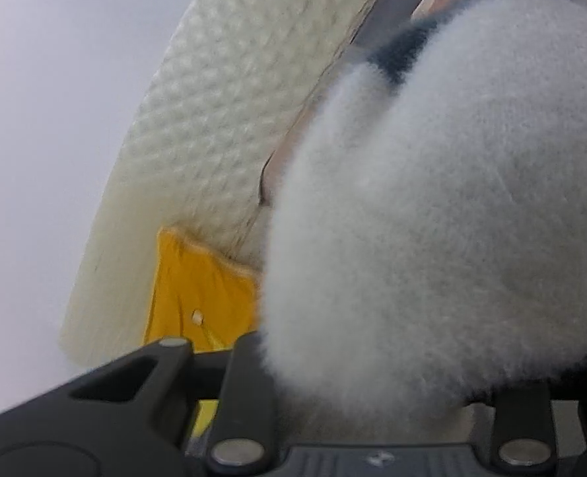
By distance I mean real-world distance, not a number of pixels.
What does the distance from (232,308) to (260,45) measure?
591mm

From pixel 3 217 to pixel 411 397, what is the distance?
1.55m

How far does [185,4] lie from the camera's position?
42.16 inches

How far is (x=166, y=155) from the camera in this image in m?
1.15

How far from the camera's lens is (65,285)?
138.9 cm

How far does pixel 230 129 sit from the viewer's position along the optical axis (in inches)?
43.69

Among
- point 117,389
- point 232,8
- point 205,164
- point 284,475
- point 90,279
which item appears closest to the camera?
point 284,475

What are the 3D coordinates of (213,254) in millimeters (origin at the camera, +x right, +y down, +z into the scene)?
(-192, 38, 1163)

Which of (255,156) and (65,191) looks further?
(65,191)

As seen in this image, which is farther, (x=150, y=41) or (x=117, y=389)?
(x=150, y=41)

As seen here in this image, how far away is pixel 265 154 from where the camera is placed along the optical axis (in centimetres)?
111.8

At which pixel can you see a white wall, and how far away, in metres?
(12, 50), 1.129 metres

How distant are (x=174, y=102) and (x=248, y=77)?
189 millimetres

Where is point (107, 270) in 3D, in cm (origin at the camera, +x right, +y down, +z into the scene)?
(-51.1, 9.3, 127.4)

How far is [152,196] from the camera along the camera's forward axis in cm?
118.6

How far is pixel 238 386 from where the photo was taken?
0.264ft

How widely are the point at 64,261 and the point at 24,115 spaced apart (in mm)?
437

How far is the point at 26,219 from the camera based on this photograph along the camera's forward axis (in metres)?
1.32
